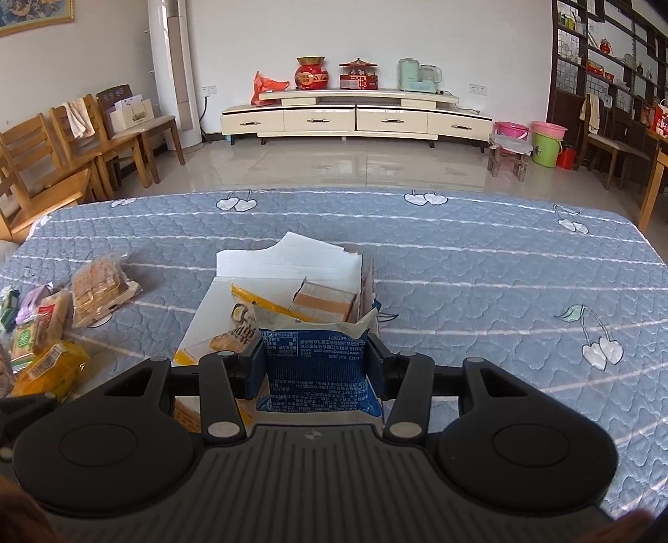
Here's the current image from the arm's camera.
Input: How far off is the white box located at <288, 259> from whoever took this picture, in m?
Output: 0.30 m.
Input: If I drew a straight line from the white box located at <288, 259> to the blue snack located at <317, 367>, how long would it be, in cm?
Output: 19 cm.
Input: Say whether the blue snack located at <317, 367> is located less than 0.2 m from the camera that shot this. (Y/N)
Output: Y.
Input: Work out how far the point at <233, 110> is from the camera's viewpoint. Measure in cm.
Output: 232 cm.
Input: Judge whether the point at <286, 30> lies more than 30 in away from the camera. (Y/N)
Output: Y.
